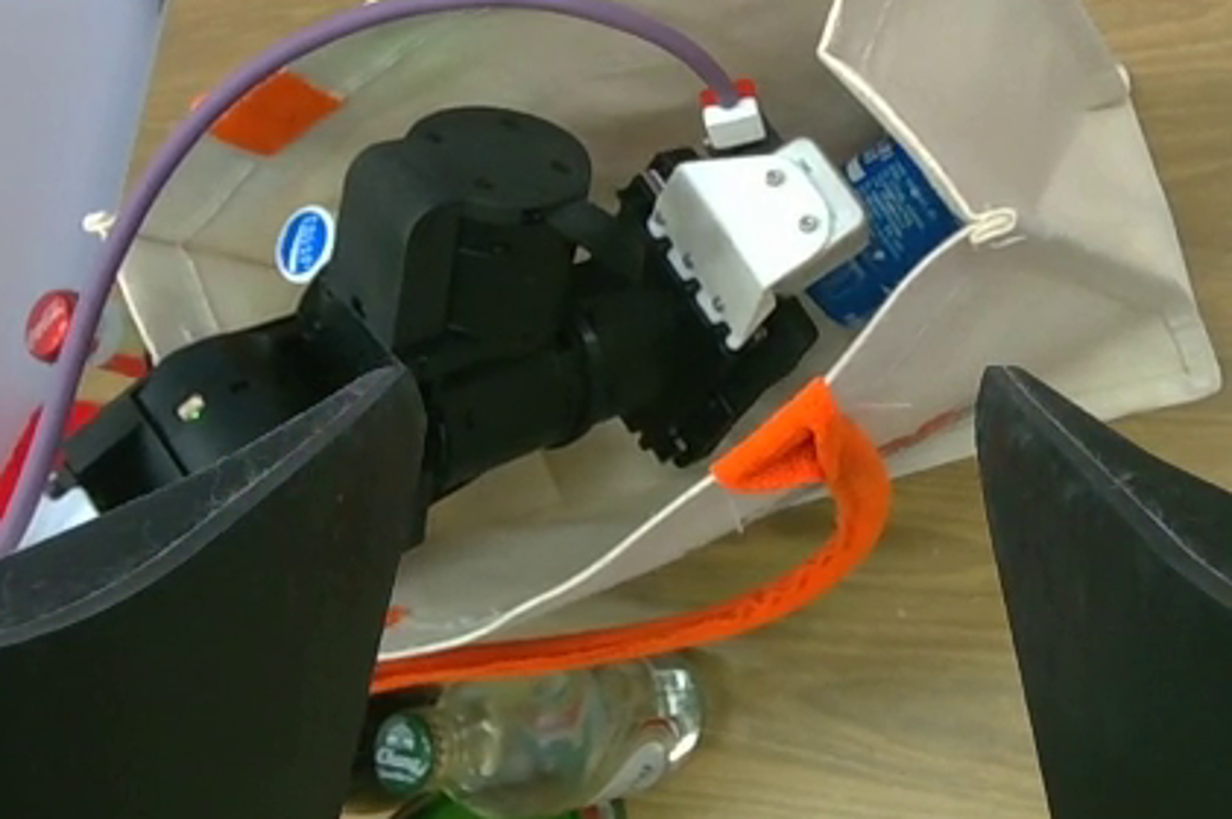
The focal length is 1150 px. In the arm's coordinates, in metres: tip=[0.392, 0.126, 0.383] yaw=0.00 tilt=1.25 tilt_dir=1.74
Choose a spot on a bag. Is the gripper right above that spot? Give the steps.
Bag: pixel (1022, 95)
Going straight down, the gripper lands at: (1153, 559)
Gap right in the picture ≈ 0.004 m
Gap up in the picture ≈ 0.129 m
Picture right, in the arm's axes = (cos(yaw), sin(yaw)) = (cos(0.00), sin(0.00)) = (1.000, 0.000)
Picture up, in the arm's axes = (-sin(yaw), cos(yaw)) = (0.000, 1.000)
Move = gap right × picture right + gap up × picture up = 0.004 × (1.000, 0.000) + 0.129 × (0.000, 1.000) = (0.004, 0.129) m
New position = tip + move = (0.392, 0.126) + (0.004, 0.129) = (0.396, 0.255) m
Distance to move = √(0.004² + 0.129²) = 0.129 m
Lined up (within 0.02 m)? 0.129 ≥ 0.02, so no
